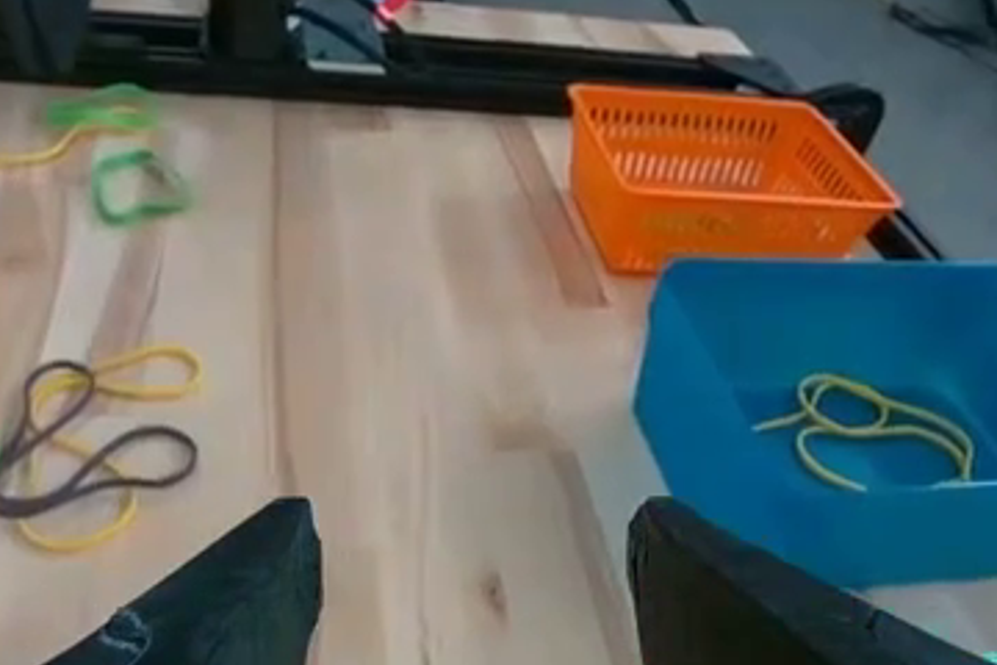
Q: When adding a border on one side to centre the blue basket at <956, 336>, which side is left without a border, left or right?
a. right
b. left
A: b
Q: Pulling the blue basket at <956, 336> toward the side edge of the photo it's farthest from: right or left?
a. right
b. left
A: b
